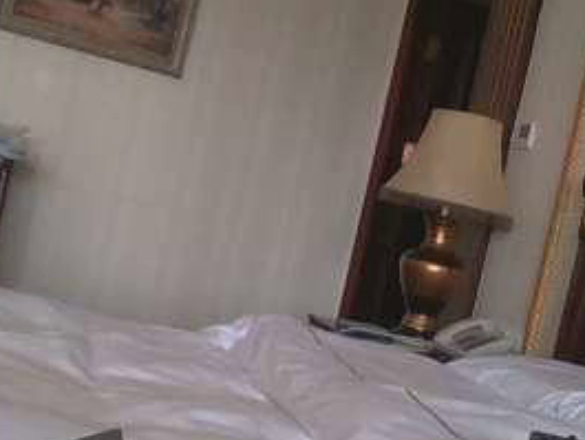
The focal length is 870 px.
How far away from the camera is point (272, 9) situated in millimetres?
3969

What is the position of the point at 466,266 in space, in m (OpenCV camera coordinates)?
(0.592, 0.160, 2.945)

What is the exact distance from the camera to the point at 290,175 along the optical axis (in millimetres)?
4043

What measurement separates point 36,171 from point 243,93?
98.2 centimetres

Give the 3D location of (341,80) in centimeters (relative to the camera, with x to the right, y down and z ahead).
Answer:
(22.6, -64.9, 408.1)

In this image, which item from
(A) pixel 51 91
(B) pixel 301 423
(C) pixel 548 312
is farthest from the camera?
(A) pixel 51 91

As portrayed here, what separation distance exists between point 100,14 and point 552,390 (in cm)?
268.9

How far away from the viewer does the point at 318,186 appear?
4.08m

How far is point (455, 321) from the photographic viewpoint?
2.92m

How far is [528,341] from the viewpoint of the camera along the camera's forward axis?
2618mm

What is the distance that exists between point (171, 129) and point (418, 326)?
1625 millimetres

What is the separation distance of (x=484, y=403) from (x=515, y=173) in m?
1.79

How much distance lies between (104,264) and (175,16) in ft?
3.73

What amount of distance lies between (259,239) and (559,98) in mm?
1680

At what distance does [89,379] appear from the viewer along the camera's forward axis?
48.67 inches

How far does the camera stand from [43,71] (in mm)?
3694

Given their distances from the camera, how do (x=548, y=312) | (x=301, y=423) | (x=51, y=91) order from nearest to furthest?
(x=301, y=423) < (x=548, y=312) < (x=51, y=91)

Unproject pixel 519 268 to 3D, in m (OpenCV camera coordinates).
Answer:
(0.723, 0.156, 2.753)

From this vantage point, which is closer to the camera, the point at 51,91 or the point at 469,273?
the point at 469,273

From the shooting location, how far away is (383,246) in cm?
404.7

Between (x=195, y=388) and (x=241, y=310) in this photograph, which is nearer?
(x=195, y=388)

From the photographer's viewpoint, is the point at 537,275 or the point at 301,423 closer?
the point at 301,423

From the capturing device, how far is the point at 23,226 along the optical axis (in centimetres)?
370.9
